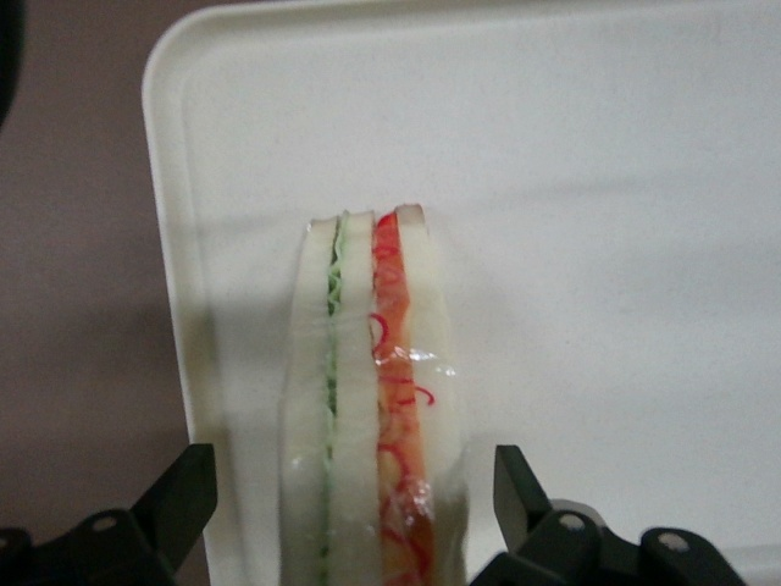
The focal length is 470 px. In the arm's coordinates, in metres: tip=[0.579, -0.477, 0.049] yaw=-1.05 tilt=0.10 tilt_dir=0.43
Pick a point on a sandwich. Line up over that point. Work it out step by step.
Sandwich: at (372, 403)
Where the gripper would land: (358, 450)
Gap right in the image: about 0.006 m
Gap up in the image: about 0.024 m
Image right, in the arm's axes = (cos(yaw), sin(yaw)) = (cos(-1.05), sin(-1.05)) = (0.498, -0.867)
Image up, in the arm's axes = (-sin(yaw), cos(yaw)) = (0.867, 0.498)
Move = gap right * image right + gap up * image up = 0.006 * (0.498, -0.867) + 0.024 * (0.867, 0.498) = (0.024, 0.007) m
Goal = tip + move = (0.579, -0.477) + (0.024, 0.007) = (0.603, -0.470) m
Distance to move = sqrt(0.024^2 + 0.007^2) = 0.025 m
Lined up before the move (within 0.02 m)? 0.025 >= 0.02, so no
